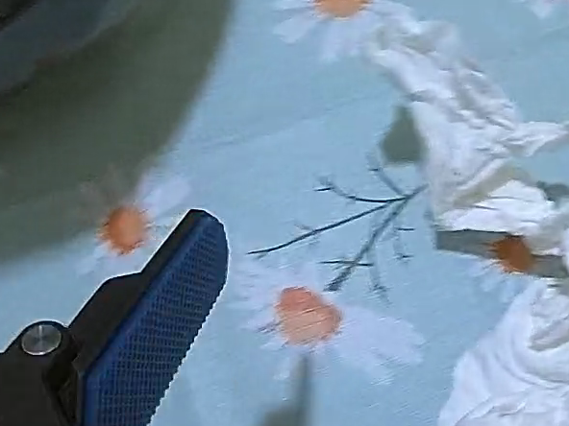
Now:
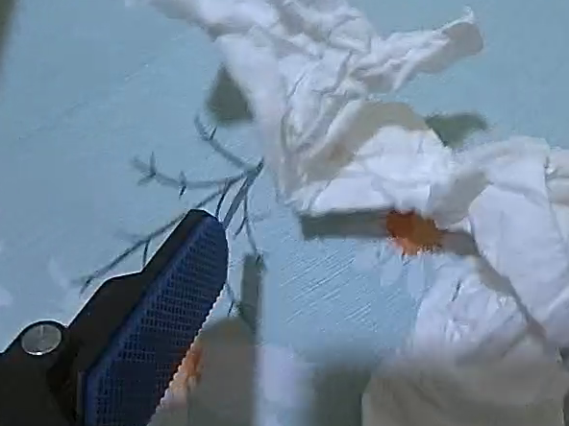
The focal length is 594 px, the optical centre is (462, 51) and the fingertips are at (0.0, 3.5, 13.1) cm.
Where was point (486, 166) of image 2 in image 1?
out of view
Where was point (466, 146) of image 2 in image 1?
[561, 202]
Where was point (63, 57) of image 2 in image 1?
[262, 88]
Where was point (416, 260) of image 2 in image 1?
[511, 276]
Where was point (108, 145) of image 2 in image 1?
[294, 160]
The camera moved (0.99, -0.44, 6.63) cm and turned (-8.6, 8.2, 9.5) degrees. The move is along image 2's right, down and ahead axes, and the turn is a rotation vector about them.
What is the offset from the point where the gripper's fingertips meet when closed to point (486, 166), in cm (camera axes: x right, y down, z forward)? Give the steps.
In image 1: out of view, so can't triangulate
Estimated depth ≈ 11.7 cm
Right of the camera = (x - centre x) × depth / focal length = (486 - 462) × 11.7 / 594 = 0.5 cm
Down from the camera = (y - centre y) × depth / focal length = (166 - 51) × 11.7 / 594 = 2.3 cm
From the fingertips = (right, down, depth) - fingertips = (0.5, 2.3, 11.7) - (0.0, 3.5, 13.1) = (0.5, -1.2, -1.4) cm
Between the fingers? maybe
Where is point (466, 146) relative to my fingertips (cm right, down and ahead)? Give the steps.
In image 1: (561, 202)
Lens distortion: too large to triangulate
Estimated depth ≈ 15.0 cm
Right of the camera = (x - centre x) × depth / focal length = (466 - 462) × 15.0 / 594 = 0.1 cm
Down from the camera = (y - centre y) × depth / focal length = (146 - 51) × 15.0 / 594 = 2.4 cm
From the fingertips = (right, down, depth) - fingertips = (0.1, 2.4, 15.0) - (0.0, 3.5, 13.1) = (0.1, -1.1, 1.9) cm
Between the fingers? no
